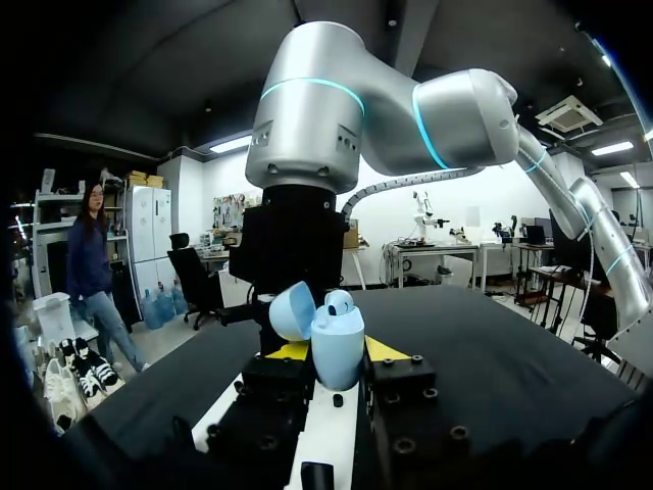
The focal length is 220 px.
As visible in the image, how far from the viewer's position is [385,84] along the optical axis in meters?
0.135

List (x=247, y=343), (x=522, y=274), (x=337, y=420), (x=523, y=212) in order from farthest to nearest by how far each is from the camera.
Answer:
(x=523, y=212) > (x=522, y=274) > (x=247, y=343) > (x=337, y=420)

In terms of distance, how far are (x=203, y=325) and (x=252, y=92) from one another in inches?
133.08

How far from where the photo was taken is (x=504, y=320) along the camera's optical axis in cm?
33.7

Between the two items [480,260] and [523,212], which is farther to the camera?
[523,212]

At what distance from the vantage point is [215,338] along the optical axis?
35.1 cm

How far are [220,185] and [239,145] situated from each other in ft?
2.749

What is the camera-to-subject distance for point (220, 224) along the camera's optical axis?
10.720 ft

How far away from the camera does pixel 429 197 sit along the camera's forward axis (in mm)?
2907

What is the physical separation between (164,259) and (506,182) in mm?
5675

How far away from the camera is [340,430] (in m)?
0.154

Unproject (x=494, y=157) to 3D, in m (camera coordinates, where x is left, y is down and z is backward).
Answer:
(-0.126, -0.082, -0.131)

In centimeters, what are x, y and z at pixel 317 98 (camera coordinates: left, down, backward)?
(1.7, -11.4, -12.4)

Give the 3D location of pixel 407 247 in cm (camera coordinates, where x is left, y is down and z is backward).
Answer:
(-69.6, -10.1, -219.5)

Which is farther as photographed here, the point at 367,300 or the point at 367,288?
the point at 367,288

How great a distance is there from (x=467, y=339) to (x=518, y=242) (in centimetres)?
309.8

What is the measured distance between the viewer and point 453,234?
89.80 inches

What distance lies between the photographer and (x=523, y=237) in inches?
92.02

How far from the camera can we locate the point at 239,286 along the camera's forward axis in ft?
6.726

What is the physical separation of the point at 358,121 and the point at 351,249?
2.295 metres

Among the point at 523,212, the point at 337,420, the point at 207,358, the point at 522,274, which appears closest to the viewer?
the point at 337,420

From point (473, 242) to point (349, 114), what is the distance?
269.0cm

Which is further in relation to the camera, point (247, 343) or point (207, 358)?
point (247, 343)
